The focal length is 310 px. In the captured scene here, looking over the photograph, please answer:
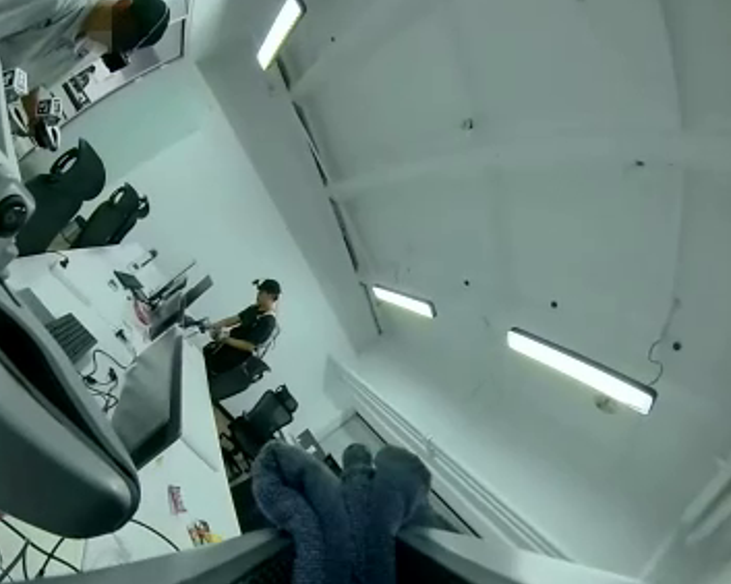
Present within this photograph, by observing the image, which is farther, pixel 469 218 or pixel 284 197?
pixel 284 197

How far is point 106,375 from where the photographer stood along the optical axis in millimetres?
862

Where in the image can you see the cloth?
(344, 560)

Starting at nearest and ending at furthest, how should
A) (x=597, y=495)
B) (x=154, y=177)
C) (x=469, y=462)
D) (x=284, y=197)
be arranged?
(x=597, y=495) < (x=469, y=462) < (x=154, y=177) < (x=284, y=197)

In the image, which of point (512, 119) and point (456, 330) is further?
point (456, 330)

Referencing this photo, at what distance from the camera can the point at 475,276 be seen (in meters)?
3.393

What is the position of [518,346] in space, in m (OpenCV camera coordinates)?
(1.236, 0.401, 2.359)

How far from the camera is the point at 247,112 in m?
4.165

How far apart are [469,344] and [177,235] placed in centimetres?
419.3

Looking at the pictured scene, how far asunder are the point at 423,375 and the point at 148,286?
11.969 feet

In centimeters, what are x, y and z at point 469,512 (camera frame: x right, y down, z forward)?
(116.3, 231.5, 273.5)

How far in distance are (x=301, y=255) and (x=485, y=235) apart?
2.878m

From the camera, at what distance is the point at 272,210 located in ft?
15.013

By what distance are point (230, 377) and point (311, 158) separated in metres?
3.681

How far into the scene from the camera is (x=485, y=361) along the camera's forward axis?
380.2cm

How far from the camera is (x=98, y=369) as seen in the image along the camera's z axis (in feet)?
2.760

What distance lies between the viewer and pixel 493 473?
106.68 inches

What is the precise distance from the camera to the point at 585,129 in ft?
5.719
